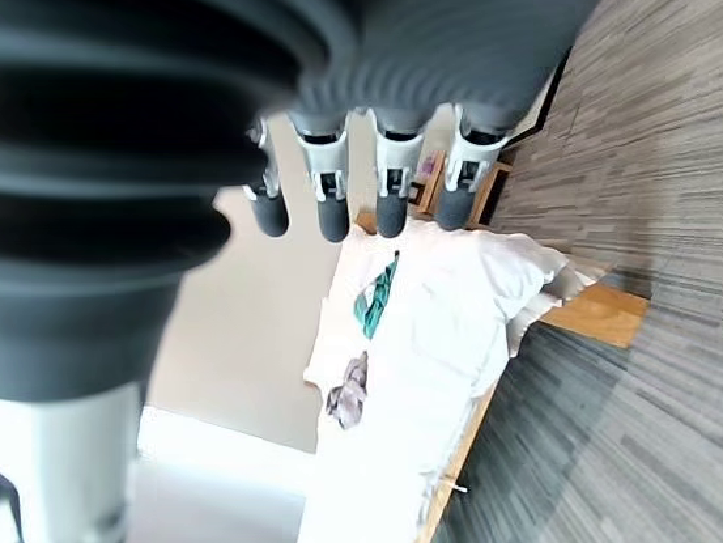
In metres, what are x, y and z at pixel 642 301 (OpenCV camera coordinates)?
(0.600, 0.066, 0.906)

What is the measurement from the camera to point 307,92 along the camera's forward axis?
0.08 meters

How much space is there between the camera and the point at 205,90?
2.25 inches

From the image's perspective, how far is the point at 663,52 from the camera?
3.838 feet

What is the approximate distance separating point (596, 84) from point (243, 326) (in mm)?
1704

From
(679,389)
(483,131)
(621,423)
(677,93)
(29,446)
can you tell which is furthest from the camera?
(677,93)

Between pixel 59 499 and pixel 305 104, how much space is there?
7.9 cm

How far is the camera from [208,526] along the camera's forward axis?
182.7 cm

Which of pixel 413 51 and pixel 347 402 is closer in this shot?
pixel 413 51

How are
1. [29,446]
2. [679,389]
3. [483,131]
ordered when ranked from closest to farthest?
[29,446] < [483,131] < [679,389]

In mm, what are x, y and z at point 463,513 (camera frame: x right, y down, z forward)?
(346, 822, 1372)

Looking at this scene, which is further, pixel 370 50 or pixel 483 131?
pixel 483 131

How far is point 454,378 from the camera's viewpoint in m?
0.91

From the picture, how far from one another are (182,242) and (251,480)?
2.21m

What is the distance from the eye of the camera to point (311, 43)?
0.06m

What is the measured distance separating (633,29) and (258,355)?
1.88 m

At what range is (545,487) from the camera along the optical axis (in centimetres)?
102.8

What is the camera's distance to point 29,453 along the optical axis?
57 mm

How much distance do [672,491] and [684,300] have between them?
36.1 cm

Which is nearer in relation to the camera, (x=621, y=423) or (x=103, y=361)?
(x=103, y=361)

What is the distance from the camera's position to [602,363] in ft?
3.24

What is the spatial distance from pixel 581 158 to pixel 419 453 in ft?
3.52

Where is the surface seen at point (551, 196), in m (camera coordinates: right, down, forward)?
(0.659, -0.257, 1.488)
